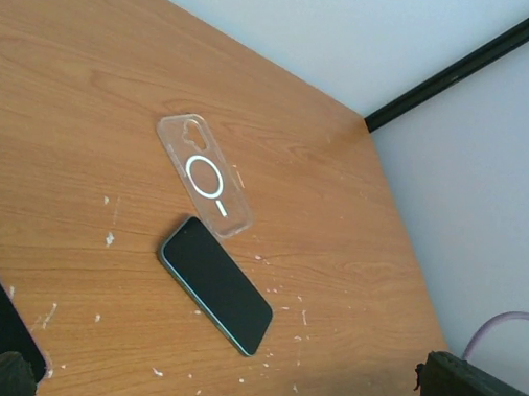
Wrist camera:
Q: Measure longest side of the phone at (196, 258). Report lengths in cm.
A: 14.3 centimetres
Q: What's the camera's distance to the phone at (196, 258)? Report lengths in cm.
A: 40.8 centimetres
